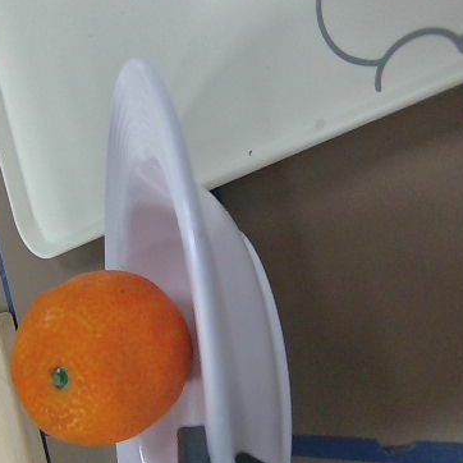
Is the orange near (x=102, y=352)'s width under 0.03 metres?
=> no
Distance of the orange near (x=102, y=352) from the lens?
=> Depth: 203 millimetres.
